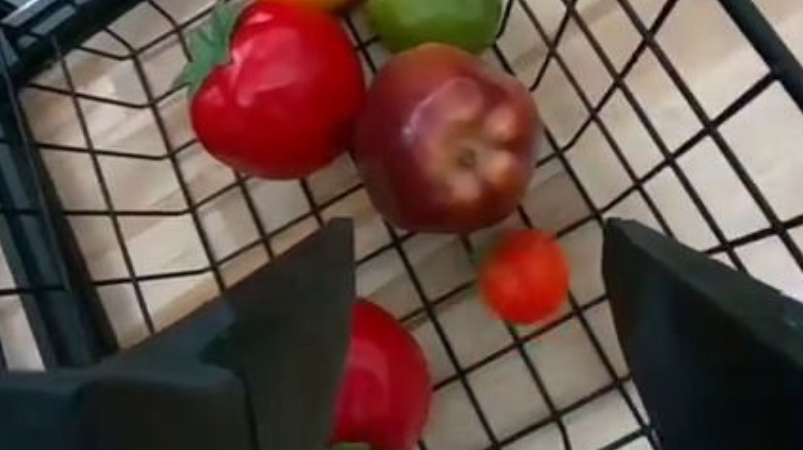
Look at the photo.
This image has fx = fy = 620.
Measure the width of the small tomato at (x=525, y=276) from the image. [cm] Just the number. 3.2
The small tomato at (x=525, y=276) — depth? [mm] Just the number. 215
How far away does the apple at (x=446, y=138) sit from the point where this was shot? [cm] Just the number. 18.3
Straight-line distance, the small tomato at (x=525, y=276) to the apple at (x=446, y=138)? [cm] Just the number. 6.5
